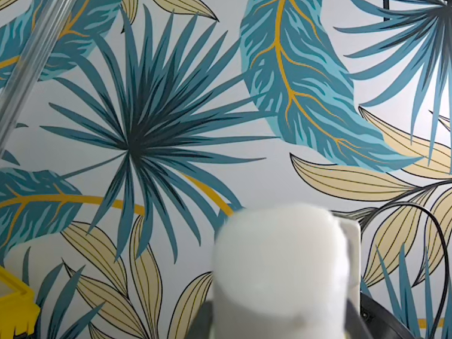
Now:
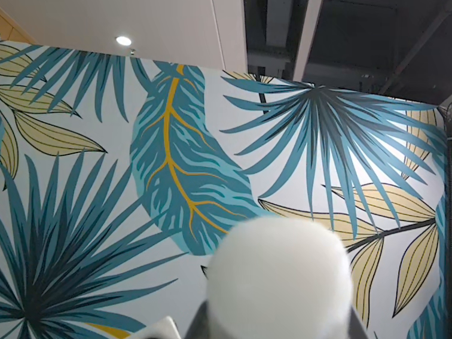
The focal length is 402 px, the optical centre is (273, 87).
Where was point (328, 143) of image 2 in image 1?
[447, 69]
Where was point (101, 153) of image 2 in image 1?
[213, 21]
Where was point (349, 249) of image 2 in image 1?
[441, 181]
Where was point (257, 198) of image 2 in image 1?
[358, 105]
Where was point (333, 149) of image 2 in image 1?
[451, 77]
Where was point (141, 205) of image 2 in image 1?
[243, 81]
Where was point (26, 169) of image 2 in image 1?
[143, 18]
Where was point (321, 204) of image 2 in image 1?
[424, 130]
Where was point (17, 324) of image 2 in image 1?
[121, 154]
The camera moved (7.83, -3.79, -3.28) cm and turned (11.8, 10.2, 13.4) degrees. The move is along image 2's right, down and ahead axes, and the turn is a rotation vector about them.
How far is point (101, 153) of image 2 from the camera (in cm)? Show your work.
In image 1: (213, 21)
Lens distortion: small, but non-square pixels can throw off triangulation
Estimated depth ≈ 80.1 cm
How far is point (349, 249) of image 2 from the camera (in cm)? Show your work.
In image 1: (441, 181)
Lens distortion: small, but non-square pixels can throw off triangulation
Estimated depth ≈ 76.4 cm
